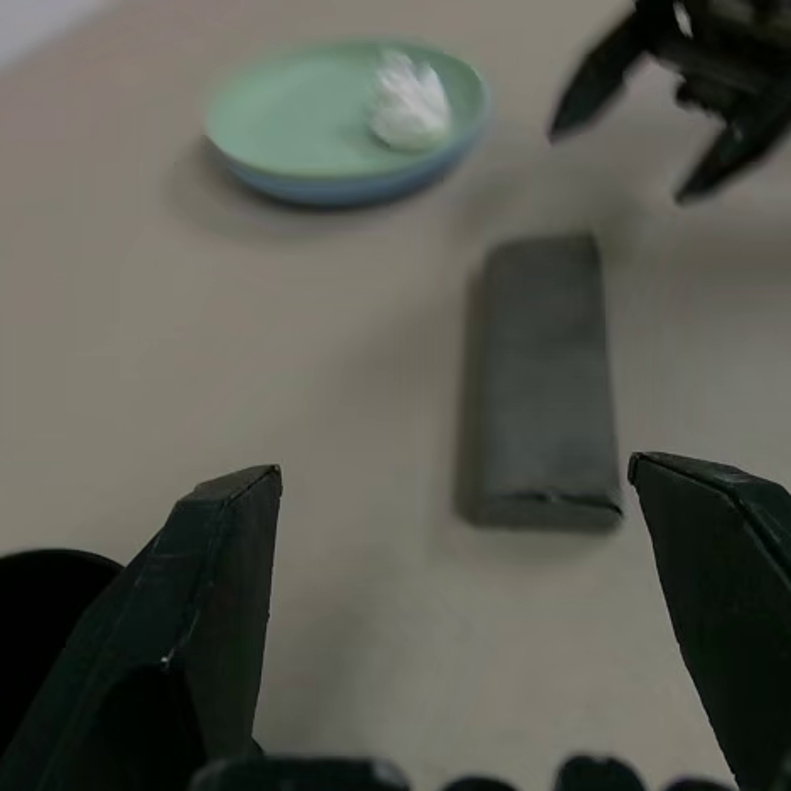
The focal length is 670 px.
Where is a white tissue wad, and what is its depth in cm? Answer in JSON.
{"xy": [407, 102], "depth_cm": 41.6}
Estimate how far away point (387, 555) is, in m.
0.264
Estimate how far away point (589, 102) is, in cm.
31.6
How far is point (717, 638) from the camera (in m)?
0.079
